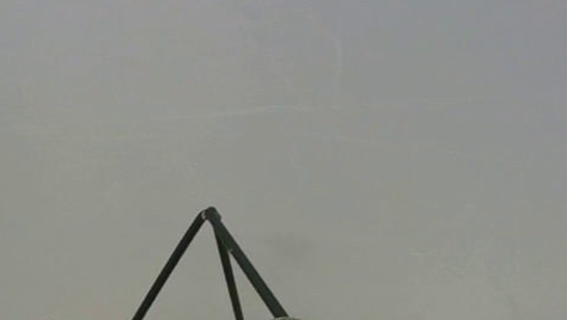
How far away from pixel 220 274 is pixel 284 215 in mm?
67

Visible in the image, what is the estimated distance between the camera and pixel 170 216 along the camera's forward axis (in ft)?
1.02

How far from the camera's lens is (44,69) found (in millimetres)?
265

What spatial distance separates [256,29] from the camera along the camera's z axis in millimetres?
241

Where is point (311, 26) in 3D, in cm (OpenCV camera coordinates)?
(1.1, -5.8, 23.7)

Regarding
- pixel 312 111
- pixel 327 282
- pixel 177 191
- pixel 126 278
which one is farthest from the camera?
pixel 126 278

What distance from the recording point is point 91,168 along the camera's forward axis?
0.984 ft

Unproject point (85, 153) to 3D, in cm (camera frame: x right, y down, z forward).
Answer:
(-11.6, -0.4, 29.3)

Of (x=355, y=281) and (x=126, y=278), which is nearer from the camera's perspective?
(x=355, y=281)

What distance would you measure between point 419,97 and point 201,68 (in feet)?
0.34

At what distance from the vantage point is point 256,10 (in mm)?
235

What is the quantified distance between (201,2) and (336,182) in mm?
115

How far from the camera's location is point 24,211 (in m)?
0.33

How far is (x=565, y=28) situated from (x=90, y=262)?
0.30 metres

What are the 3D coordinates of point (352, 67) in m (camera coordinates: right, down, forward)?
(0.030, -0.041, 0.245)

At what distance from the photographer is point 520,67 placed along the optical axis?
0.24 m

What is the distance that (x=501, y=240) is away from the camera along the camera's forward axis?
288 millimetres

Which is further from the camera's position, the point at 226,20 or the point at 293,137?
the point at 293,137

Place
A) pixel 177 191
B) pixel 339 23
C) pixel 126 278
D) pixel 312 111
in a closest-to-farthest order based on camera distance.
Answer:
1. pixel 339 23
2. pixel 312 111
3. pixel 177 191
4. pixel 126 278

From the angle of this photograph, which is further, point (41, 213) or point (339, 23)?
point (41, 213)

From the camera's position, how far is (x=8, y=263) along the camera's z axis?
1.181ft

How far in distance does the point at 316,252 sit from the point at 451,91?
0.397 ft

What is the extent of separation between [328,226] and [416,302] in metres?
0.08
